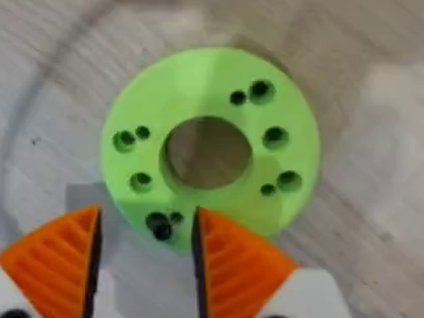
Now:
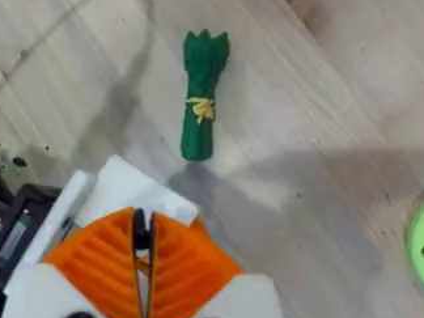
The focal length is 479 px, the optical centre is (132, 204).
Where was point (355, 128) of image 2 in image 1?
[73, 5]
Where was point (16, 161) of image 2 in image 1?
out of view
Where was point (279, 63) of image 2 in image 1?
out of view
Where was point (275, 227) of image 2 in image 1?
[20, 197]
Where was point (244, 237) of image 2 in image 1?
out of view
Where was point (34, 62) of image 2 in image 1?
out of view
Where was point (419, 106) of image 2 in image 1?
out of view
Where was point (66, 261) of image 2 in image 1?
on the gripper
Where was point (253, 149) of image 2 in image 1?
out of view
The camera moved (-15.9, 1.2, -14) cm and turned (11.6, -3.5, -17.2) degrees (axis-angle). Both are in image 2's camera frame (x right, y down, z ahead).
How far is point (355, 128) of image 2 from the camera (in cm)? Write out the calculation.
In image 1: (73, 5)
Lens distortion: small
Without the rotation = (73, 5) rotated by (-11.6, 3.5, 17.2) degrees = (148, 107)
Shift in x = 148 − 355 = -207 px
Pixels from centre = 148 − 132 = 16 px
Depth = (focal length × move right − pixels from centre × move ahead) / shift = (479 × (-15.9) − 16 × (-14)) / (-207) = (-7616.1 − (-224)) / (-207) = -7392.1 / (-207) = 35.7 cm
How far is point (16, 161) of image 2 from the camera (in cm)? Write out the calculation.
In image 1: out of view, so can't triangulate
Depth ≈ 44.9 cm
